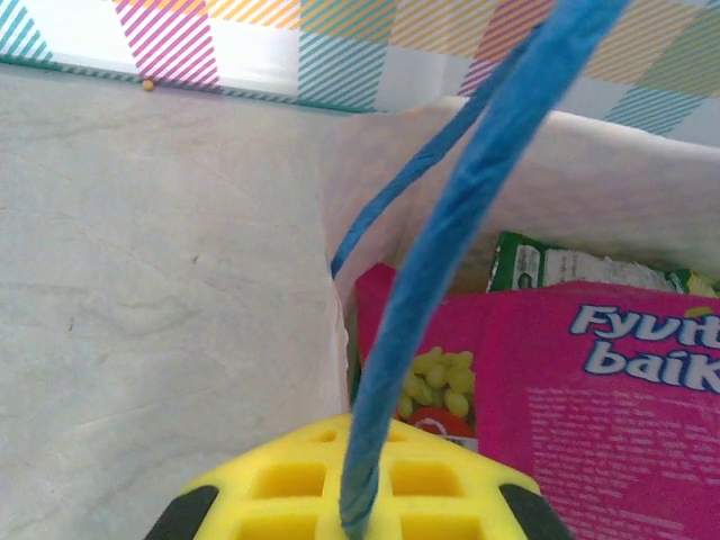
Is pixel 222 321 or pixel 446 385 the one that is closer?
pixel 446 385

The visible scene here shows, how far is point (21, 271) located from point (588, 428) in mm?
440

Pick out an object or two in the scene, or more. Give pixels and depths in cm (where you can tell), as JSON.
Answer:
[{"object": "magenta packet", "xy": [596, 394], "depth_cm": 17.2}, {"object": "blue cord handle", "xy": [473, 191]}]

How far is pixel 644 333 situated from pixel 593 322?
0.019 meters

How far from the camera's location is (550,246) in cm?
24.4

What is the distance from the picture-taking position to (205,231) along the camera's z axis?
419 mm

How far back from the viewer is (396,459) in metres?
0.070

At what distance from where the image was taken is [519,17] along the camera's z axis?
40.0 centimetres

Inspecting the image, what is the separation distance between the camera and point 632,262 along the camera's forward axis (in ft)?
0.764

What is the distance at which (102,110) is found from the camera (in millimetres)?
454

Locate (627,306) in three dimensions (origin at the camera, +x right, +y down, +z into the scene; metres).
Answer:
(0.117, 0.015, 0.187)

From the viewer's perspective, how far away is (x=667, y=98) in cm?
47.4

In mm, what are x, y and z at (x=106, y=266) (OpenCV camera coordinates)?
(-222, -5, 394)

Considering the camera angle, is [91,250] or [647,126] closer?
[91,250]

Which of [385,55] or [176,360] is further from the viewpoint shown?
[385,55]

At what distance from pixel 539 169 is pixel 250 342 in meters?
0.278

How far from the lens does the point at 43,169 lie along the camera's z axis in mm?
421

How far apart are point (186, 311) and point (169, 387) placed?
6.6cm
